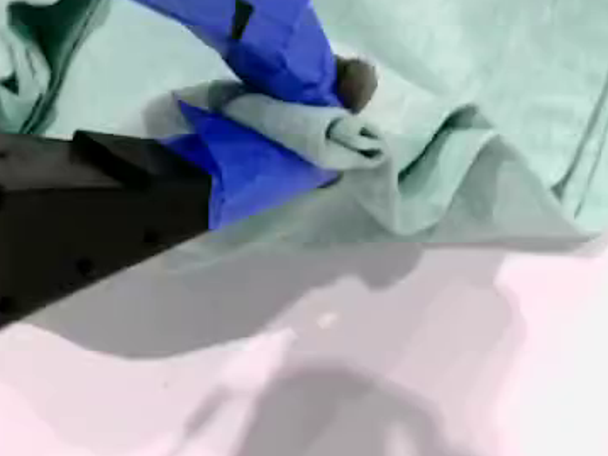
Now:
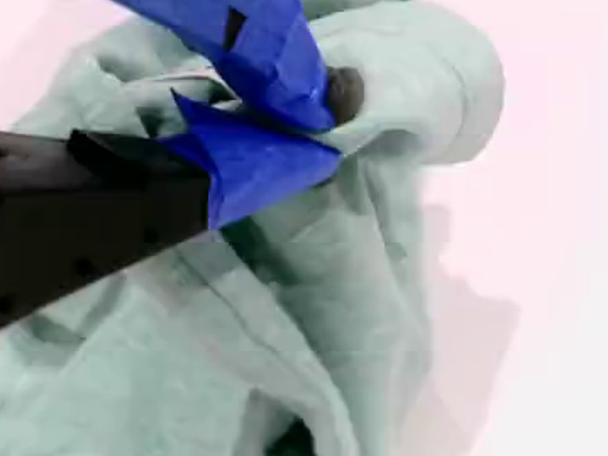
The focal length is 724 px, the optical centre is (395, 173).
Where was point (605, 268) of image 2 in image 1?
out of view
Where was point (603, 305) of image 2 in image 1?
out of view
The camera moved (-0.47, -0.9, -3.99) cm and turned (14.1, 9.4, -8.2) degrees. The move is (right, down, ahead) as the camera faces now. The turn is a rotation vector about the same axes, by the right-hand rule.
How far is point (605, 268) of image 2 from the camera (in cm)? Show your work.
Match in image 1: out of view, so can't triangulate
Estimated depth ≈ 16.4 cm
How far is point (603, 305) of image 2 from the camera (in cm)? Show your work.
Match in image 1: out of view, so can't triangulate
Estimated depth ≈ 16.1 cm
